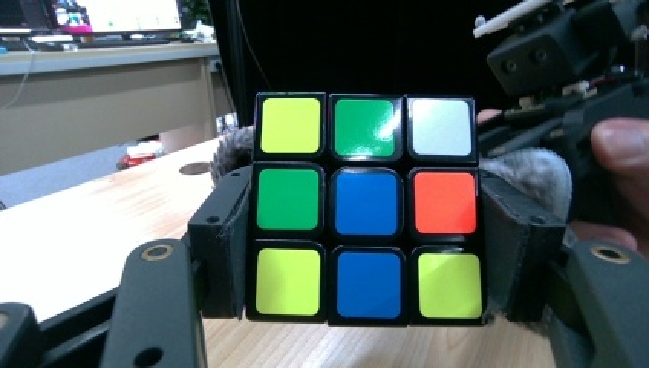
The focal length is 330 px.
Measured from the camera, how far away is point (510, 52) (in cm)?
17.7

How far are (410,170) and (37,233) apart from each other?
0.399m

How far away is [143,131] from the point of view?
1.613 m

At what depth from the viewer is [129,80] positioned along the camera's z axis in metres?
1.498

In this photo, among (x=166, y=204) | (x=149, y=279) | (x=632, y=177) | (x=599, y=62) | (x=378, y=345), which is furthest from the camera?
(x=166, y=204)

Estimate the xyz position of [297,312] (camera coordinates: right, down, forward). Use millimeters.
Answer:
(-7, 32, 84)

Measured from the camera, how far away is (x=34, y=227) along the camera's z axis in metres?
0.343

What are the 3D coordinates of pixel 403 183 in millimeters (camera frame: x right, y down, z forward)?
(21, 0, 88)

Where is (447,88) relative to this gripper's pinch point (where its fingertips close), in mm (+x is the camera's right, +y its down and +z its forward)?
(424, -337, 1051)

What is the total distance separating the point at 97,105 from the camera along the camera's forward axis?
55.53 inches

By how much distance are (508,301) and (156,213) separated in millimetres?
372

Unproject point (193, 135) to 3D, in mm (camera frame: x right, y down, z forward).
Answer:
(-768, -283, 1953)

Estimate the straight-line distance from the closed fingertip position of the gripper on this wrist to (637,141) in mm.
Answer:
115

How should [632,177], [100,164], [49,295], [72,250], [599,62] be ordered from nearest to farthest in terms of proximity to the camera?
[632,177]
[599,62]
[49,295]
[72,250]
[100,164]

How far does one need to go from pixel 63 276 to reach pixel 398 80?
119.2cm

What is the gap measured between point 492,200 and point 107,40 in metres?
2.097

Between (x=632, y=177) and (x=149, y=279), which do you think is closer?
(x=149, y=279)

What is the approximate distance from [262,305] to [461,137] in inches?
2.72

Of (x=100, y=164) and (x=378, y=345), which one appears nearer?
(x=378, y=345)

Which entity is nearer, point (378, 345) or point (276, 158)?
point (276, 158)

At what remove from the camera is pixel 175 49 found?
5.356ft

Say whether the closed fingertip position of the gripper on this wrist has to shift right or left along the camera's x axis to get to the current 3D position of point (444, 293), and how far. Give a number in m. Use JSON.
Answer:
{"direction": "right", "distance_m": 0.020}

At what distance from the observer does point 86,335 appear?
0.062 metres

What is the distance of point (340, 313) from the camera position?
0.084 meters

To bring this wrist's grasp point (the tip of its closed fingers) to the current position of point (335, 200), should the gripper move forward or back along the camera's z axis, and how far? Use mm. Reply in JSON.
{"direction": "back", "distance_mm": 24}

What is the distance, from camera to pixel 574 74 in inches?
6.31

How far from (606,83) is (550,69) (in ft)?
0.085
